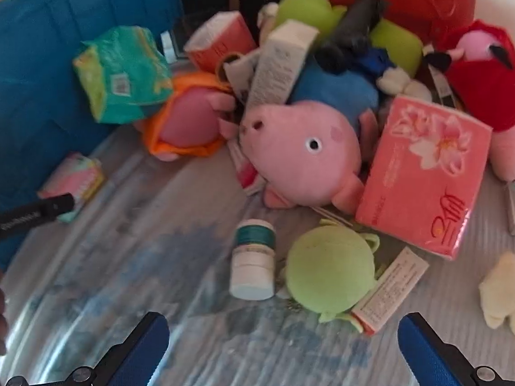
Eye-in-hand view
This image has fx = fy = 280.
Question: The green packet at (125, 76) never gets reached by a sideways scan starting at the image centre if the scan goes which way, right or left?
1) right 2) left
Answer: 1

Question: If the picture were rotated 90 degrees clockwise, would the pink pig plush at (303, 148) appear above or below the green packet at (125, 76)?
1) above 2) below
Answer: 2

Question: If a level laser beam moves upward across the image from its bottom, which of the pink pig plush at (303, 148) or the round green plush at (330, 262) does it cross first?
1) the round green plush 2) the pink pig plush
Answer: 1

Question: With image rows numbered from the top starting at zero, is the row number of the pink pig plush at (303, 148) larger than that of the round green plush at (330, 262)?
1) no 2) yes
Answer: 1

